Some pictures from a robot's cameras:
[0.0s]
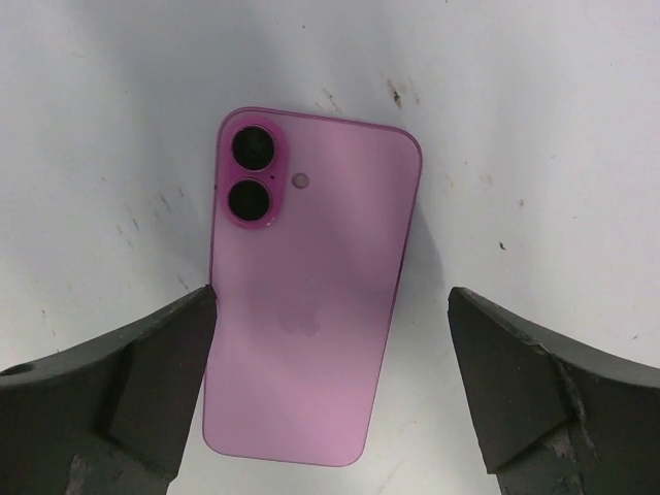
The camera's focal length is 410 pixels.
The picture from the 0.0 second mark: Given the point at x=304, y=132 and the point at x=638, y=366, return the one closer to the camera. The point at x=638, y=366
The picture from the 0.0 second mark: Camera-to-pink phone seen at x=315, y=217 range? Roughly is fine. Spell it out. Fifteen centimetres
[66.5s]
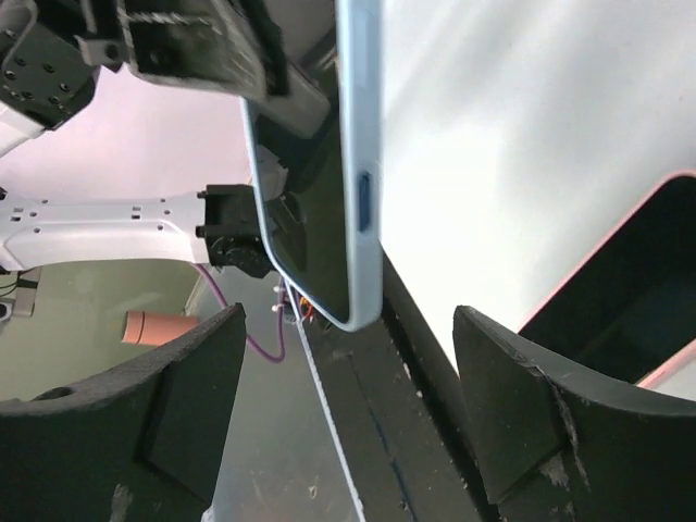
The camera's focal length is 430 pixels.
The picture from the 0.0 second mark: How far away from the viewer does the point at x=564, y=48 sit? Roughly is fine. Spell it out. Fourteen centimetres
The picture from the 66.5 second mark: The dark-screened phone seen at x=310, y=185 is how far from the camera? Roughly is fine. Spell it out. Fourteen centimetres
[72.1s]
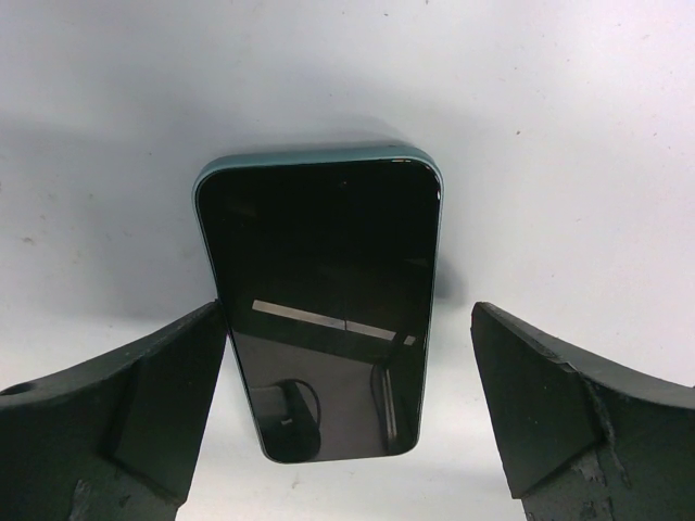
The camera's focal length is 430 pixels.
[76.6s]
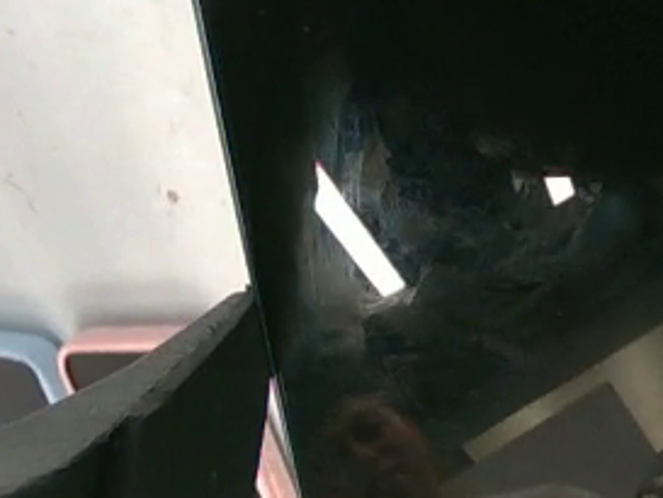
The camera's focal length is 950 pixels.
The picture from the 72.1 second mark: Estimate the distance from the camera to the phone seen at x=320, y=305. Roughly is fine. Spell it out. Fourteen centimetres
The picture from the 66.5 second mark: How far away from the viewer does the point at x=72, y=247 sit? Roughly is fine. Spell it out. Forty-two centimetres
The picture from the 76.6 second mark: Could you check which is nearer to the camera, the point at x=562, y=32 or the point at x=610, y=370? The point at x=562, y=32
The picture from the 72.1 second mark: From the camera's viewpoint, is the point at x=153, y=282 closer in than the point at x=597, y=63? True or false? False
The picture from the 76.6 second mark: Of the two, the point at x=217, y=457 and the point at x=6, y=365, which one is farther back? The point at x=6, y=365
